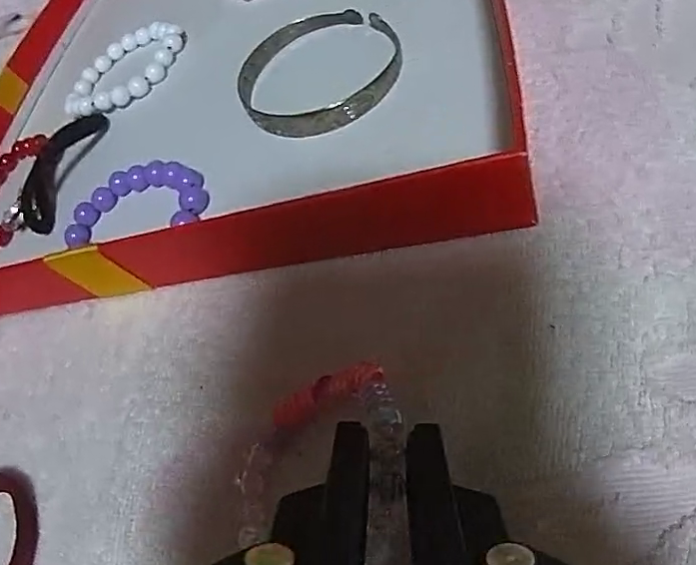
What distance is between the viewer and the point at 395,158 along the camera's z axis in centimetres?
18.7

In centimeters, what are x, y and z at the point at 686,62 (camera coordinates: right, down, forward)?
(11.2, -7.4, 17.2)

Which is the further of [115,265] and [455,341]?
[115,265]

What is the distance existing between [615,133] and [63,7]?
0.348m

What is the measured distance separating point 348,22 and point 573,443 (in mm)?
178

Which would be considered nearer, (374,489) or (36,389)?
(374,489)

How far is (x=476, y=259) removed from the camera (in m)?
0.163

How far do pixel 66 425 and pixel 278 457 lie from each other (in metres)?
0.083

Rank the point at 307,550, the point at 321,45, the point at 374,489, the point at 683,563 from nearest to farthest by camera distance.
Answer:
the point at 307,550 → the point at 683,563 → the point at 374,489 → the point at 321,45

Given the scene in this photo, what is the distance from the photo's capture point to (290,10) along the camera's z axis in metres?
0.251

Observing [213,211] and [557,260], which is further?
[213,211]

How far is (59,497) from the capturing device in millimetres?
173

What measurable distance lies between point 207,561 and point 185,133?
0.159 meters

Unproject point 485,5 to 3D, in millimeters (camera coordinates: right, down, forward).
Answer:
(51, -104, 210)

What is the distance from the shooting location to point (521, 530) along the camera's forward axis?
0.124 metres

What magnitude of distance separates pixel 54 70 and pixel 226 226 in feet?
0.799

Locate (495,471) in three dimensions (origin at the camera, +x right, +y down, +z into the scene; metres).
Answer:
(0.033, 0.043, 0.133)

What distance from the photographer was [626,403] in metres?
0.130

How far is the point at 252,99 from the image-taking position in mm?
224

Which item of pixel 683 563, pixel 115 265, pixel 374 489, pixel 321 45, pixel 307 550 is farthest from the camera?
pixel 321 45

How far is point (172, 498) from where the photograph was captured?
0.520ft

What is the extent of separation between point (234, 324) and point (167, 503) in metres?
0.056

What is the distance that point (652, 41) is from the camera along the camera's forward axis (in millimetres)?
181
